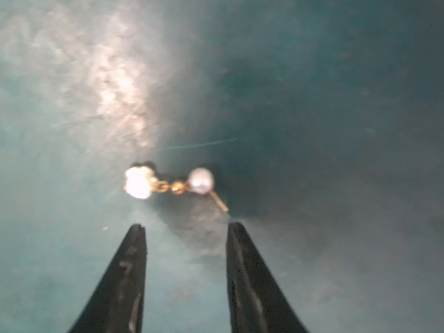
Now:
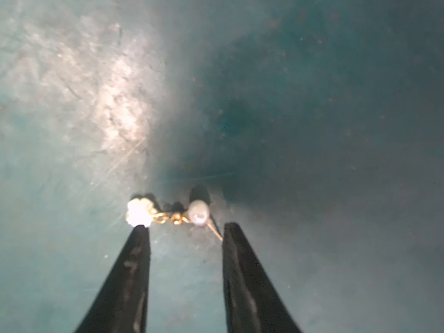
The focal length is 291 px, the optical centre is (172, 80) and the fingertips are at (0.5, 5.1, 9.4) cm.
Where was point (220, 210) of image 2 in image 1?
[224, 180]
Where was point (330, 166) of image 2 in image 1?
[343, 130]
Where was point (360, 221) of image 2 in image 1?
[376, 191]
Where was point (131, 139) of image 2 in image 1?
[128, 103]
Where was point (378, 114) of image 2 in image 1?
[397, 70]
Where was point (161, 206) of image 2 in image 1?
[161, 174]
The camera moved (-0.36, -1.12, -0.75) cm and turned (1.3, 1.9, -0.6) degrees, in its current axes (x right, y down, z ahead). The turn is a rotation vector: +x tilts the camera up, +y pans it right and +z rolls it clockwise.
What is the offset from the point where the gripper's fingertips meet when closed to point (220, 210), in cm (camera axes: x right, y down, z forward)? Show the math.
In image 1: (224, 180)
Lens distortion: small, but non-square pixels can throw off triangulation
Depth by eye: about 11.4 cm
Right of the camera: about 1.9 cm
Down from the camera: about 4.8 cm
From the fingertips = (right, down, depth) - fingertips = (1.9, 4.8, 11.4) - (0.5, 5.1, 9.4) = (1.4, -0.3, 2.0) cm
If I closed now, would that point be between the fingertips? no
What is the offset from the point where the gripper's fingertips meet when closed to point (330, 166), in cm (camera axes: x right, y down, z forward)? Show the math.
In image 1: (343, 130)
Lens distortion: small, but non-square pixels can throw off triangulation
Depth by eye: about 10.7 cm
Right of the camera: about 5.8 cm
Down from the camera: about 3.0 cm
From the fingertips = (right, down, depth) - fingertips = (5.8, 3.0, 10.7) - (0.5, 5.1, 9.4) = (5.3, -2.1, 1.3) cm
If I closed now, would that point be between the fingertips? no
